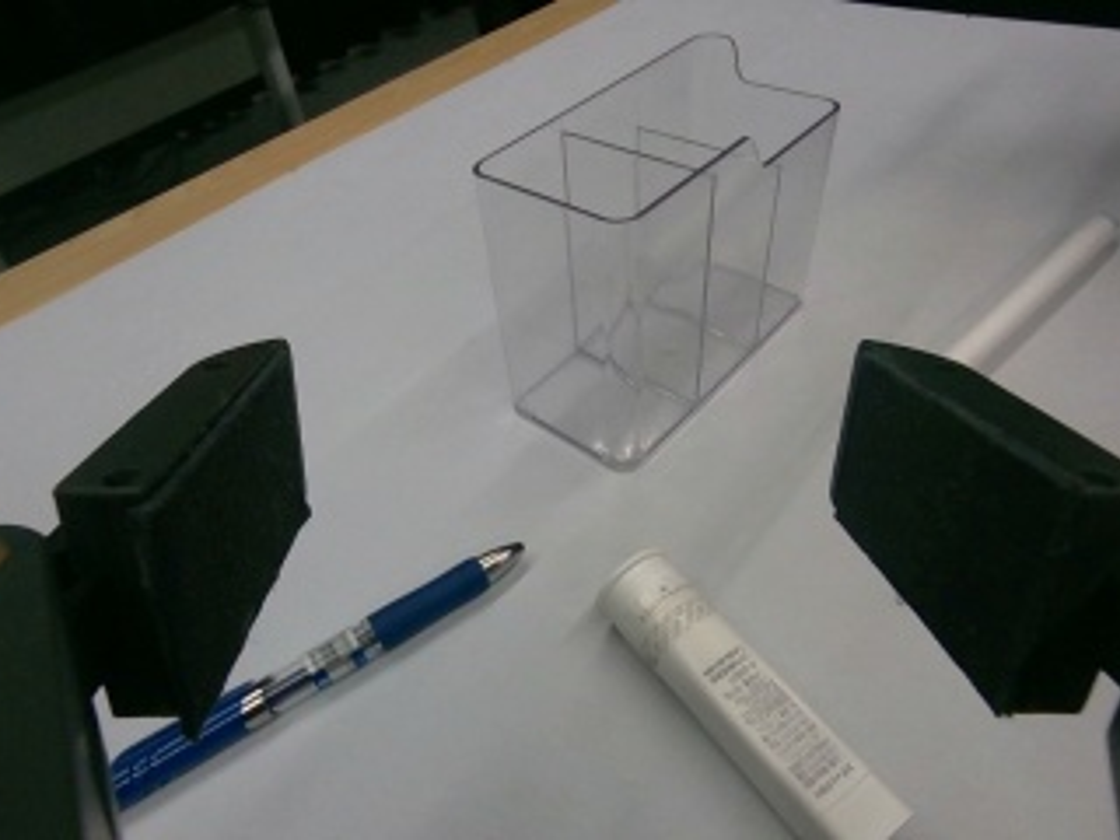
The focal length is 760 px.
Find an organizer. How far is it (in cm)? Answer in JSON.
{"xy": [645, 257], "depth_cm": 21.3}
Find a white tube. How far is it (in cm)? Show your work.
Location: (813, 778)
Endpoints: (714, 741), (779, 678)
Size in pixels = √((779 − 714)² + (741 − 678)²) = 91 px
Real size ≈ 2.3 cm
Distance = focal length × real size ÷ size in pixels = 760 × 2.3 ÷ 91 = 19.2 cm
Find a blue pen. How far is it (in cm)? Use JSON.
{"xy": [166, 754], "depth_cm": 21.2}
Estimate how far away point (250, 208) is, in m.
0.448
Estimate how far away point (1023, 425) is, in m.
0.080
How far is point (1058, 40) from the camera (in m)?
0.476
